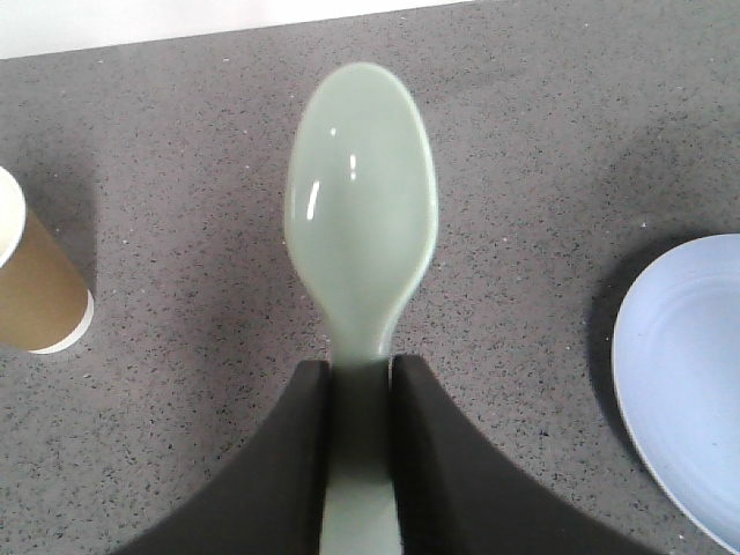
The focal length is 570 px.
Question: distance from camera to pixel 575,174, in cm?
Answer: 47.4 centimeters

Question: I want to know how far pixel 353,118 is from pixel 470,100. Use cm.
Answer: 39.9 centimeters

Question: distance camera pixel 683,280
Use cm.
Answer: 41.2 centimeters

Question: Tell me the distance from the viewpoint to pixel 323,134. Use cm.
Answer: 13.3 centimeters

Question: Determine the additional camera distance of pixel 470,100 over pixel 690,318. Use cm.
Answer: 10.0 centimeters

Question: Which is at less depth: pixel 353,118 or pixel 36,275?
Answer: Pixel 353,118

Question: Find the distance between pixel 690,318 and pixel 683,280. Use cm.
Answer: 2.7 centimeters

